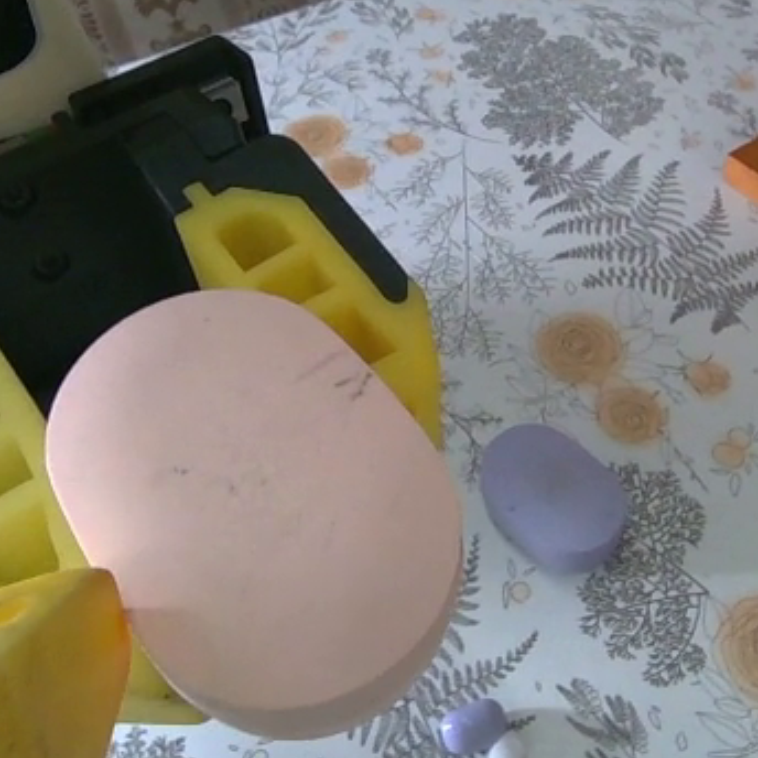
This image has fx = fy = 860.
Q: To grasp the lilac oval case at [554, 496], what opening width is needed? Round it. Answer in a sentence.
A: The true width of the lilac oval case at [554, 496] is 6 cm.
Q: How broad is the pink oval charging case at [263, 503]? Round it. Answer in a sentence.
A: In reality, the pink oval charging case at [263, 503] is 4 cm wide.
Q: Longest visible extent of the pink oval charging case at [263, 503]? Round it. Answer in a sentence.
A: Lengthwise, the pink oval charging case at [263, 503] comes in at around 6 cm.
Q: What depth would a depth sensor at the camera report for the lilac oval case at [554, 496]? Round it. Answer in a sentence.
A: As far as I can tell, the lilac oval case at [554, 496] is 31 cm from the camera.
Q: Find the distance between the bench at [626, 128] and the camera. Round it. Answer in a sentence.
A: The bench appears at a camera distance of 49 cm.
